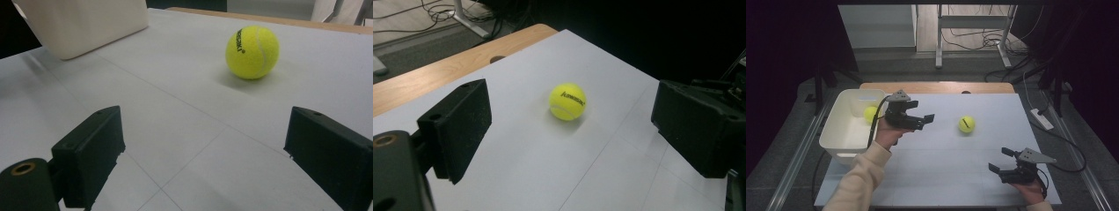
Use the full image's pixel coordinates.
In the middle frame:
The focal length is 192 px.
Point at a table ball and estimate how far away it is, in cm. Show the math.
Position in the image: (568, 102)
Opposite edges: (549, 102), (586, 102)
Size in the image = 586 - 549 = 37 px
Physical size ≈ 6.4 cm
Distance = focal length × physical size / size in the image = 192 × 6.4 / 37 = 33.2 cm
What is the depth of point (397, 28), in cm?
155.7
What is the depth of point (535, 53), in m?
0.490
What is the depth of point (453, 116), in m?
0.067
